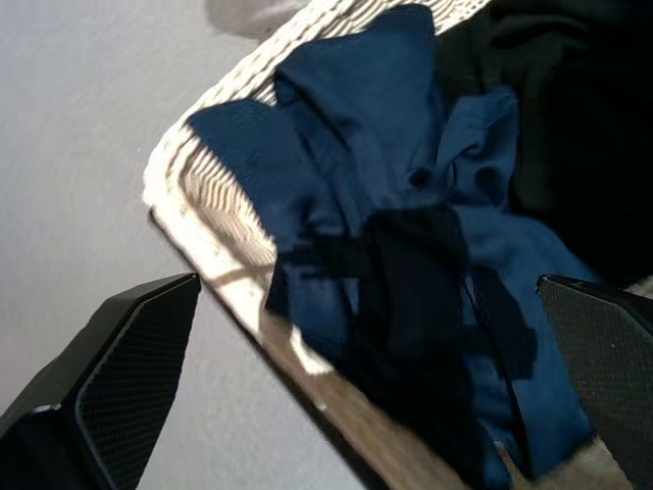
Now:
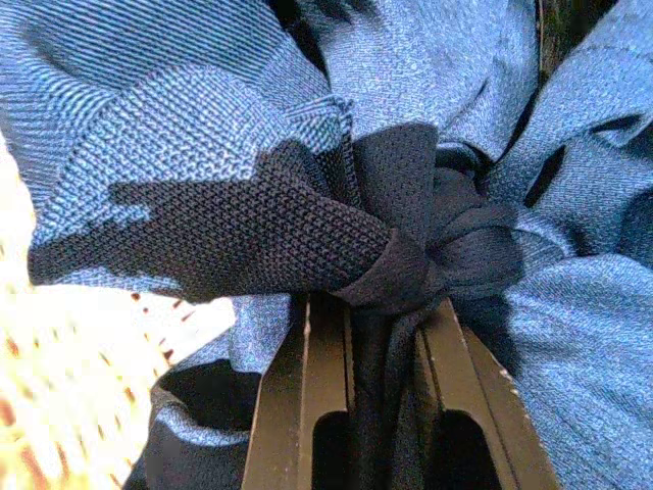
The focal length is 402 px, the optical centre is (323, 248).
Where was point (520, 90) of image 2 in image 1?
[439, 113]
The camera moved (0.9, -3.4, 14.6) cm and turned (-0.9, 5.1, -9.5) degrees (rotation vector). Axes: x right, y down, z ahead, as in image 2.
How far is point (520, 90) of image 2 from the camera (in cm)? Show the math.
Same point in image 1: (439, 113)
Lens distortion: small
Without the rotation = (439, 113) rotated by (0.9, -5.1, 9.5) degrees = (422, 127)
Shift in x = 422 - 520 = -98 px
Pixels from centre = 422 - 323 = 99 px
Depth = (focal length * move right - pixels from centre * move ahead) / shift = (402 * 0.9 - 99 * 14.6) / (-98) = (361.8 - 1445.4) / (-98) = -1083.6 / (-98) = 11.1 cm
